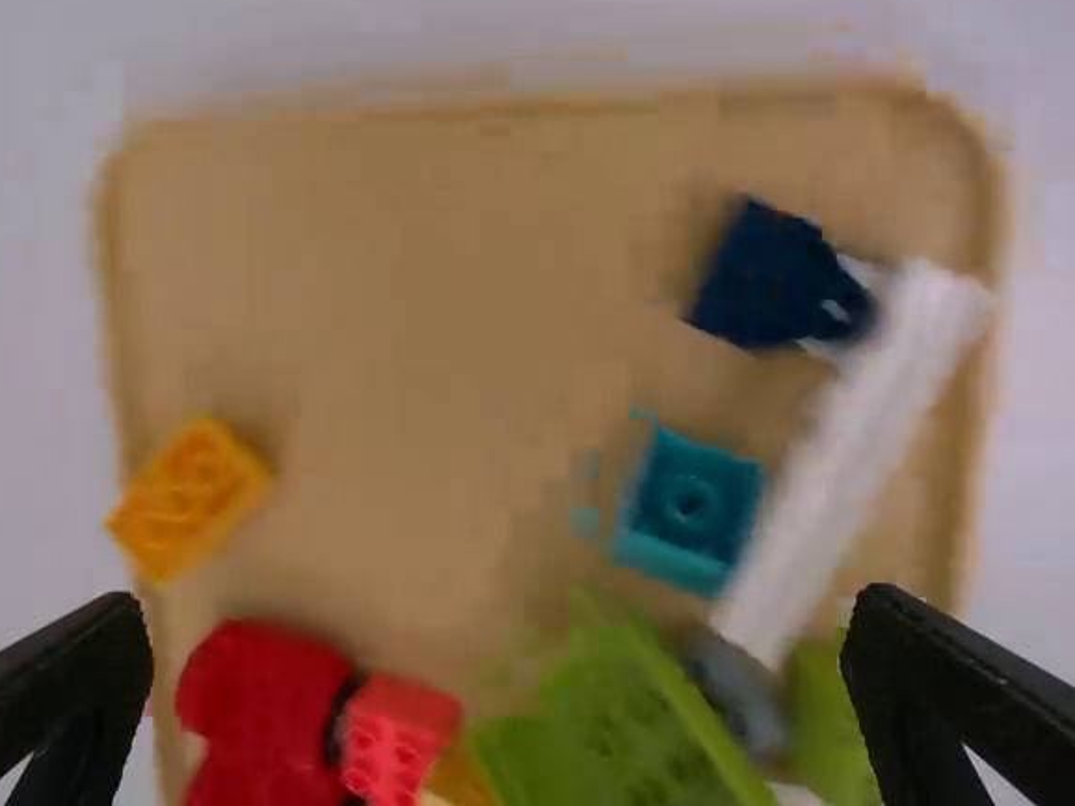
[request] Distance, the teal brick located at x=690, y=509 to the orange brick located at x=190, y=499? Roughly is fine. Tell me briefly.
[reply] About 17 cm.
